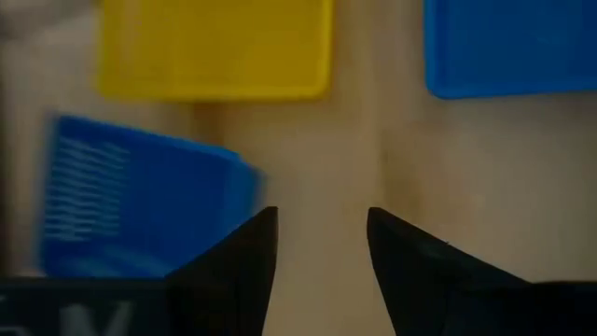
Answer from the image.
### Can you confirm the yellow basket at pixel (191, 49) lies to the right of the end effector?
No

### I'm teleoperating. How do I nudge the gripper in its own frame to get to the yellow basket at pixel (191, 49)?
9.4 centimetres left; 6.4 centimetres up; 15.0 centimetres forward

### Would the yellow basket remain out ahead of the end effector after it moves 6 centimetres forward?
Yes

